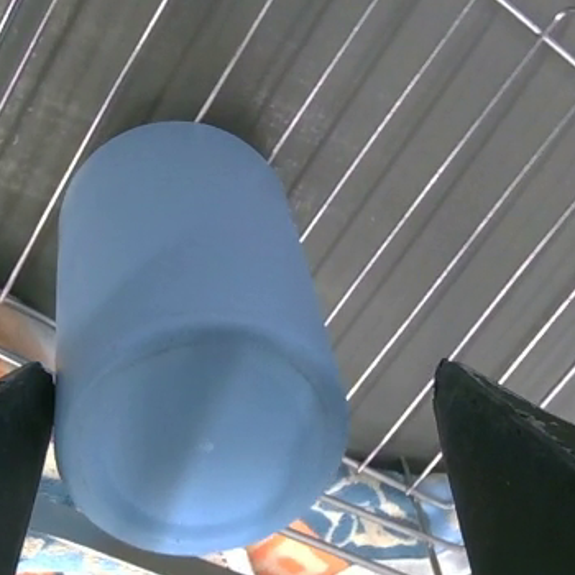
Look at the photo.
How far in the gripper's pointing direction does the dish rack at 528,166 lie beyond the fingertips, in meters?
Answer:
The dish rack at 528,166: 0.138 meters.
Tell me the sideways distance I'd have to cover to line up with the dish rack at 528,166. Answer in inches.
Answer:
4.7 inches right.
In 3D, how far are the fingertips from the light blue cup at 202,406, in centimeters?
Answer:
Close to 2.1 centimeters.
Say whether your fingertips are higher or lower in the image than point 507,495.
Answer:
The fingertips are higher in the image.
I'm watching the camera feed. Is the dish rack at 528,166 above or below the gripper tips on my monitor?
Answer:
In the picture, the dish rack at 528,166 is above the gripper tips.
